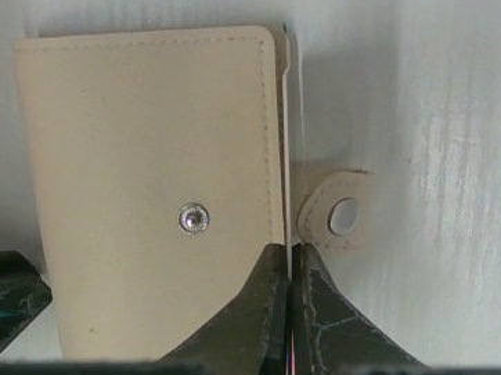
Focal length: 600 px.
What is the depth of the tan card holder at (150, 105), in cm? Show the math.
True size: about 7.0 cm
Edge pixels: (37, 202), (284, 186)
Apparent size = sqrt((284 - 37)^2 + (202 - 186)^2) = 248 px
Depth = focal length * true size / apparent size = 600 * 7.0 / 248 = 16.9 cm
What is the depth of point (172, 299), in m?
0.17
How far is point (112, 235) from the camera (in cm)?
16.7
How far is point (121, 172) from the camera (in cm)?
16.2
